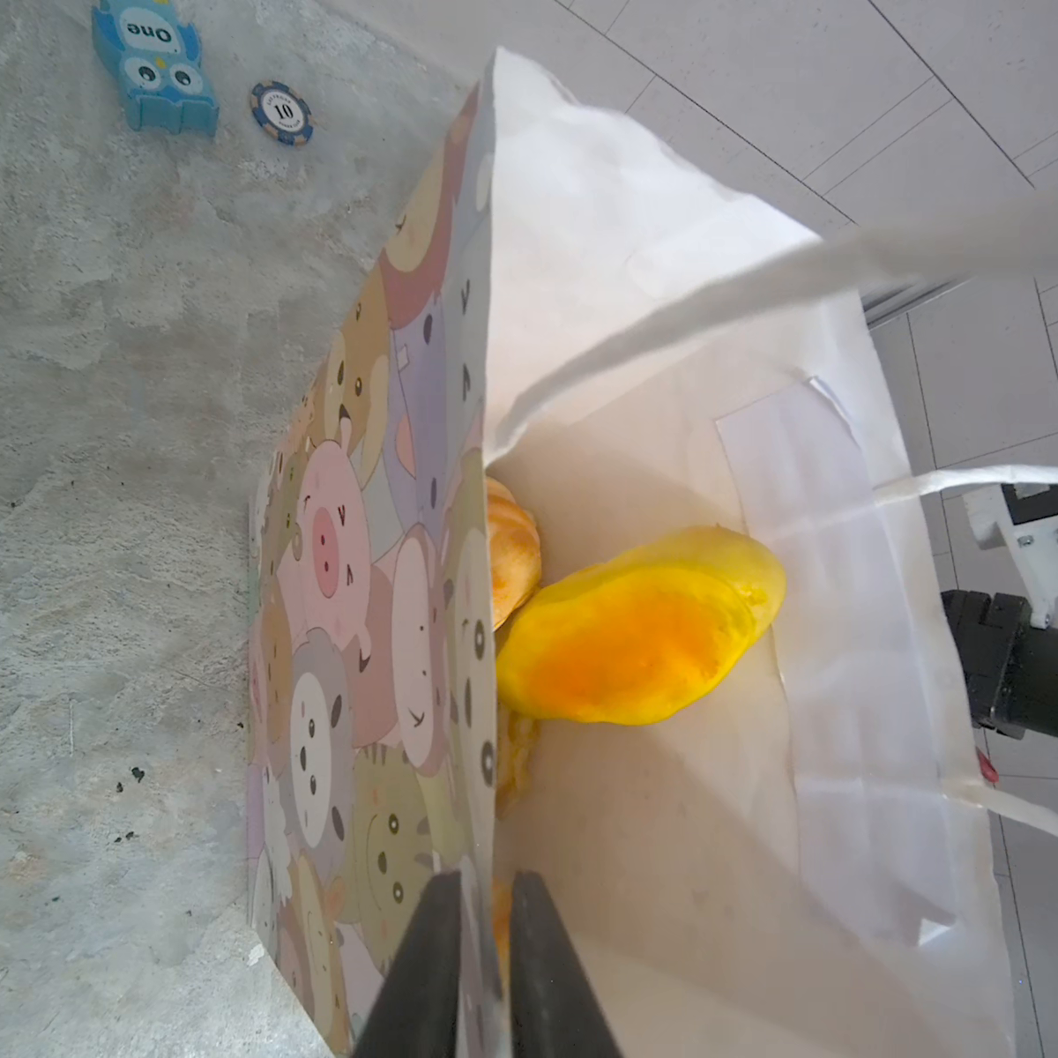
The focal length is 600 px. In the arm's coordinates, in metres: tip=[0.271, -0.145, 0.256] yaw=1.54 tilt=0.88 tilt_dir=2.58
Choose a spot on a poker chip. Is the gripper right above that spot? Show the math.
Poker chip: pixel (281, 111)
Spot straight below the gripper: (226, 782)
Gap right in the image ≈ -0.009 m (measured parallel to the ground, though from here the point appears right of the landing spot)
Gap up in the image ≈ 0.379 m
Image right, in the arm's axes = (cos(yaw), sin(yaw)) = (cos(1.54), sin(1.54)) = (0.031, 1.000)
Image up, in the arm's axes = (-sin(yaw), cos(yaw)) = (-1.000, 0.031)
Move = gap right · image right + gap up · image up = -0.009 · (0.031, 1.000) + 0.379 · (-1.000, 0.031) = (-0.379, 0.003) m
Target = tip + move = (0.271, -0.145) + (-0.379, 0.003) = (-0.108, -0.142) m
Distance to move = √((-0.379)² + 0.003²) = 0.379 m
Lined up (within 0.02 m)? 0.379 ≥ 0.02, so no
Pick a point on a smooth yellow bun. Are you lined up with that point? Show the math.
Smooth yellow bun: pixel (637, 631)
Spot straight below the gripper: (226, 782)
Gap right in the image ≈ 0.096 m
Gap up in the image ≈ 0.054 m
Image right, in the arm's axes = (cos(yaw), sin(yaw)) = (cos(1.54), sin(1.54)) = (0.031, 1.000)
Image up, in the arm's axes = (-sin(yaw), cos(yaw)) = (-1.000, 0.031)
Move = gap right · image right + gap up · image up = 0.096 · (0.031, 1.000) + 0.054 · (-1.000, 0.031) = (-0.051, 0.098) m
Target = tip + move = (0.271, -0.145) + (-0.051, 0.098) = (0.220, -0.047) m
Distance to move = √((-0.051)² + 0.098²) = 0.110 m
Lined up (within 0.02 m)? 0.110 ≥ 0.02, so no
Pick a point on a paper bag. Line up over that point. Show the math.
Paper bag: pixel (628, 230)
Spot straight below the gripper: (226, 782)
Gap right in the image ≈ 0.044 m
Gap up in the image ≈ 0.140 m
Image right, in the arm's axes = (cos(yaw), sin(yaw)) = (cos(1.54), sin(1.54)) = (0.031, 1.000)
Image up, in the arm's axes = (-sin(yaw), cos(yaw)) = (-1.000, 0.031)
Move = gap right · image right + gap up · image up = 0.044 · (0.031, 1.000) + 0.140 · (-1.000, 0.031) = (-0.139, 0.048) m
Target = tip + move = (0.271, -0.145) + (-0.139, 0.048) = (0.132, -0.097) m
Distance to move = √((-0.139)² + 0.048²) = 0.147 m
Lined up to begin with (within 0.02 m)? 0.147 ≥ 0.02, so no
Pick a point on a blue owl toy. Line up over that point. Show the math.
Blue owl toy: pixel (152, 64)
Spot straight below the gripper: (226, 782)
Gap right in the image ≈ -0.079 m
Gap up in the image ≈ 0.356 m
Image right, in the arm's axes = (cos(yaw), sin(yaw)) = (cos(1.54), sin(1.54)) = (0.031, 1.000)
Image up, in the arm's axes = (-sin(yaw), cos(yaw)) = (-1.000, 0.031)
Move = gap right · image right + gap up · image up = -0.079 · (0.031, 1.000) + 0.356 · (-1.000, 0.031) = (-0.358, -0.068) m
Target = tip + move = (0.271, -0.145) + (-0.358, -0.068) = (-0.087, -0.213) m
Distance to move = √((-0.358)² + (-0.068)²) = 0.364 m
Lined up to begin with (within 0.02 m)? 0.364 ≥ 0.02, so no
